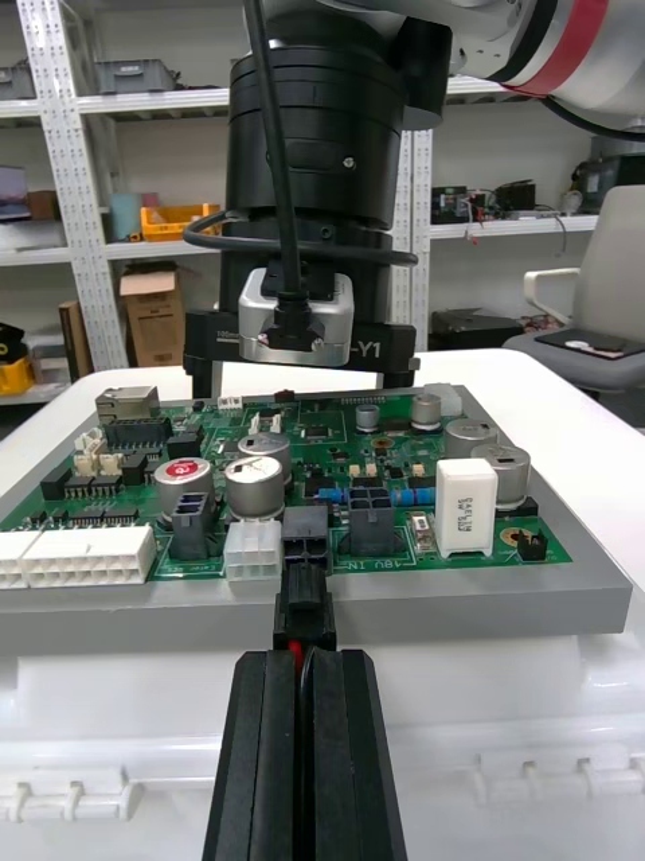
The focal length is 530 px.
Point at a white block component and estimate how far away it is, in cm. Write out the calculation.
Position in the image: (464, 513)
Edges: (466, 459), (466, 550)
Apparent size = 550 - 459 = 91 px
True size ≈ 2.5 cm
Distance from the camera = focal length × true size / apparent size = 530 × 2.5 / 91 = 14.6 cm
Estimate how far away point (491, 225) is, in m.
2.424
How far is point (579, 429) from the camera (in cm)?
58.9
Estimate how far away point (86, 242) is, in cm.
230.4
